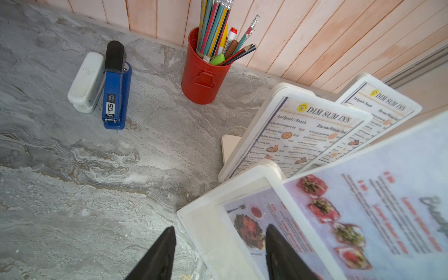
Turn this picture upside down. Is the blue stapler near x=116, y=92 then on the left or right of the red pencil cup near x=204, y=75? Right
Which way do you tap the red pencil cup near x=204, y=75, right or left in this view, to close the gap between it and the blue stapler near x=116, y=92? Left
